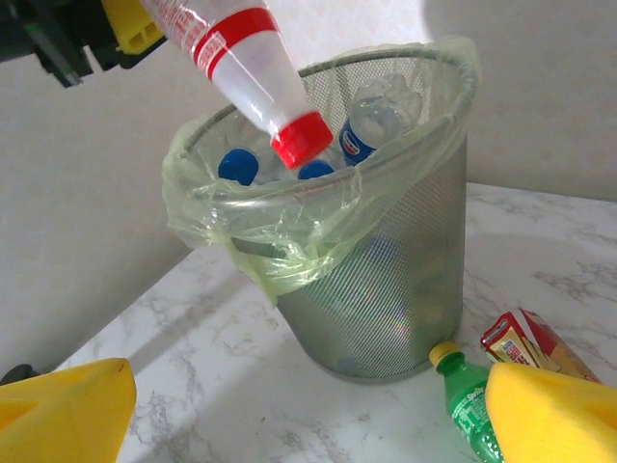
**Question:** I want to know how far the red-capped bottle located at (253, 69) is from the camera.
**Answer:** 18.9 centimeters.

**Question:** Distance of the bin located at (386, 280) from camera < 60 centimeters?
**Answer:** Yes.

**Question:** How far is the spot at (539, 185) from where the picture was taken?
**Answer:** 59.5 centimeters.

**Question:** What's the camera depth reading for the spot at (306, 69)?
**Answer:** 43.5 centimeters.

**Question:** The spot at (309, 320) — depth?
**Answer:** 36.1 centimeters.

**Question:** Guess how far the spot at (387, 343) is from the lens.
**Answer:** 37.1 centimeters.

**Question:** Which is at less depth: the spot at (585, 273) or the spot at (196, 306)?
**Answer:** The spot at (585, 273).

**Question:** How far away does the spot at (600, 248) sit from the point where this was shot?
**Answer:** 46.8 centimeters.

